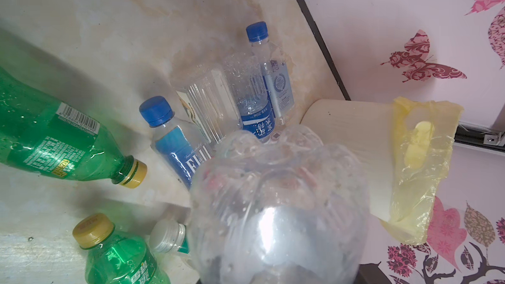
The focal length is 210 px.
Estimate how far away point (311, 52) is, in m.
0.51
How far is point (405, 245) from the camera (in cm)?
65.7
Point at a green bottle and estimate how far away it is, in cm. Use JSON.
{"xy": [125, 276], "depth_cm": 24.0}
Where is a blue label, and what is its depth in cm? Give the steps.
Position in the image: (259, 122)
Edges: (255, 112), (269, 134)
Apparent size = √((269 - 255)² + (134 - 112)²) = 26 px
Physical size ≈ 4.3 cm
Distance = focal length × physical size / apparent size = 210 × 4.3 / 26 = 34.7 cm
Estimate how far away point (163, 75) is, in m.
0.28
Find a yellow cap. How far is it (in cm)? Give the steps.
Position in the image: (93, 230)
Edges: (85, 218), (101, 241)
Apparent size = √((101 - 85)² + (241 - 218)²) = 28 px
Physical size ≈ 2.9 cm
Distance = focal length × physical size / apparent size = 210 × 2.9 / 28 = 21.8 cm
